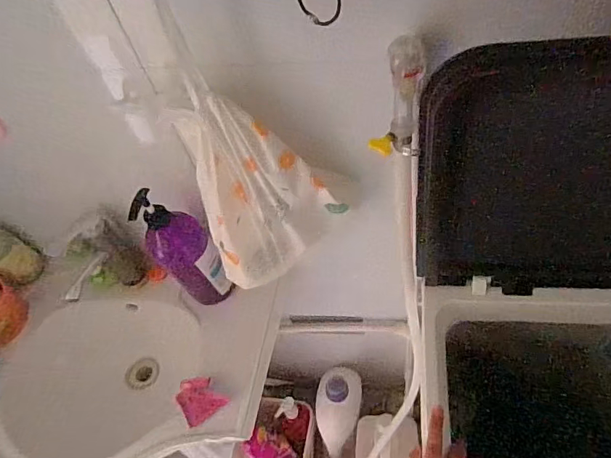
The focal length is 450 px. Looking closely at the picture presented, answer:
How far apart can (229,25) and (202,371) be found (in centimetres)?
62.2

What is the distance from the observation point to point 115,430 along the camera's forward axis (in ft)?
3.221

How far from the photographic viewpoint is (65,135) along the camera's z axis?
34.73 inches

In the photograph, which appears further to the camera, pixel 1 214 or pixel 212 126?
pixel 1 214

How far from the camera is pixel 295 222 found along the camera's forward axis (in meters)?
0.697

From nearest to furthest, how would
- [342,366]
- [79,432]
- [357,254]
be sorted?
[79,432], [357,254], [342,366]

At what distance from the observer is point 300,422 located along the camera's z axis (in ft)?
4.153

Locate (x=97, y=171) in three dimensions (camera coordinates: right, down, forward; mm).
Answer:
(-406, -115, 954)

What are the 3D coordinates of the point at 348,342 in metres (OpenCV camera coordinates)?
(0.128, 0.321, 1.274)

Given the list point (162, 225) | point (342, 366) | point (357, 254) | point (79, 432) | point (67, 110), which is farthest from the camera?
point (342, 366)

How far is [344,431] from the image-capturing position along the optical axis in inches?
48.95

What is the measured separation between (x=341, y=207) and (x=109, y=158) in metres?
0.519

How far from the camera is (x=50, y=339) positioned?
0.893 meters

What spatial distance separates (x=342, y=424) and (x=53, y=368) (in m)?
0.717

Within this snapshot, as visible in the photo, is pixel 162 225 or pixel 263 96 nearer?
pixel 263 96

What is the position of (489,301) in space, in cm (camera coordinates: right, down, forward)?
(26.8, 10.4, 62.4)

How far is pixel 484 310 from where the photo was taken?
62.8 cm

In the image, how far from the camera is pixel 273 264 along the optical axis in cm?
72.9

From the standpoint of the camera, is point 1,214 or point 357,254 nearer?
point 1,214

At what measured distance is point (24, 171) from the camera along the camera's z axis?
898 millimetres

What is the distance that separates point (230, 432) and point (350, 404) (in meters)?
0.561

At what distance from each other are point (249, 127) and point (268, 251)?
0.685 feet

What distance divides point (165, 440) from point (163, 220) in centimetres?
35.8
